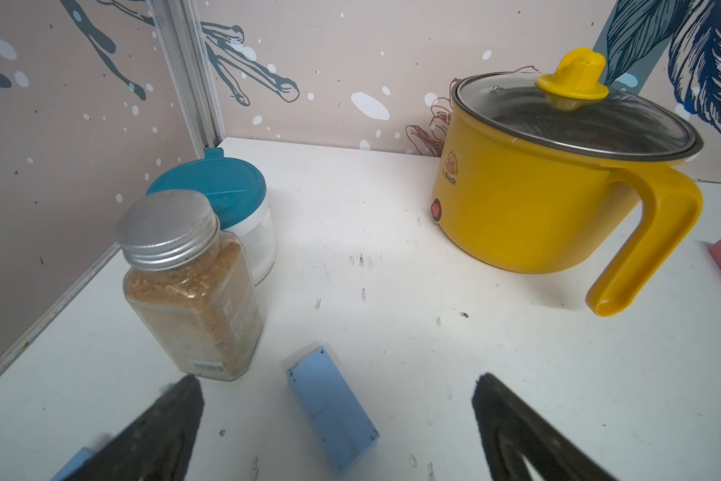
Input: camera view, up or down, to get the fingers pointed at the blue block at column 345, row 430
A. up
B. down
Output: B. down
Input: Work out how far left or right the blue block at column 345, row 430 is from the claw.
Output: 0.005 m to the right
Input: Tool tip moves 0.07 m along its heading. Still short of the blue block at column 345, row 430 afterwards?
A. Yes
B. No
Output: B. No
